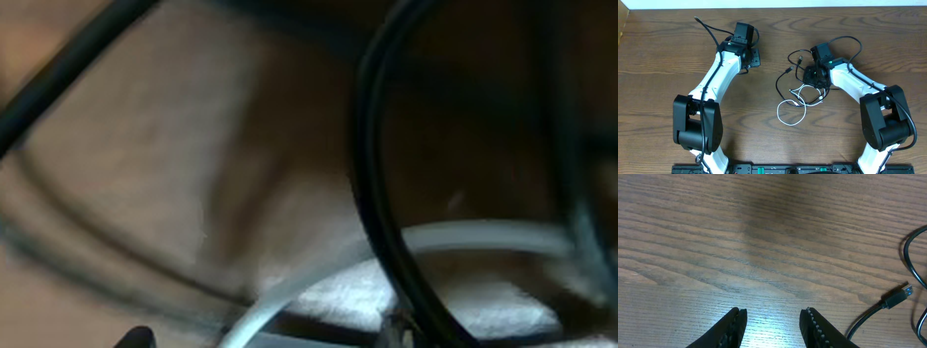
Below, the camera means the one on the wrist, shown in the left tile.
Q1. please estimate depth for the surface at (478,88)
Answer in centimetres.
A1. 8.8 centimetres.

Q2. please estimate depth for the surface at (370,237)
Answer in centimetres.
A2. 9.7 centimetres.

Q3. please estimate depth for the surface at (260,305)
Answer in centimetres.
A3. 11.1 centimetres.

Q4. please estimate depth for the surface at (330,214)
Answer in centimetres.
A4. 10.1 centimetres.

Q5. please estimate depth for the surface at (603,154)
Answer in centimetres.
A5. 8.8 centimetres.

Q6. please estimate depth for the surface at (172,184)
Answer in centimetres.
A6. 10.6 centimetres.

